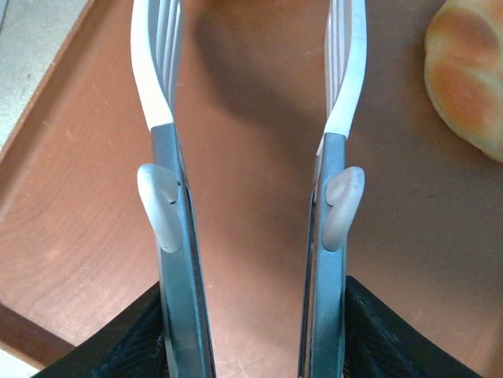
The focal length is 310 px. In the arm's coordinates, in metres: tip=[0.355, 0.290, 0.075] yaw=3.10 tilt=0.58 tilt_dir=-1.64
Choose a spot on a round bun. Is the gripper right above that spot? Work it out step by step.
Round bun: at (464, 43)
Going straight down, the gripper lands at: (254, 263)
Offset right in the image ≈ 0.096 m
Offset up in the image ≈ 0.101 m
Image right, in the arm's axes = (cos(yaw), sin(yaw)) = (cos(3.10), sin(3.10)) = (-0.999, 0.042)
Image up, in the arm's axes = (-sin(yaw), cos(yaw)) = (-0.042, -0.999)
Move = offset right × image right + offset up × image up = 0.096 × (-0.999, 0.042) + 0.101 × (-0.042, -0.999) = (-0.100, -0.097) m
Target = tip + move = (0.355, 0.290) + (-0.100, -0.097) = (0.255, 0.193) m
Distance to move = √((-0.100)² + (-0.097)²) = 0.139 m
Lined up (within 0.02 m)? 0.139 ≥ 0.02, so no
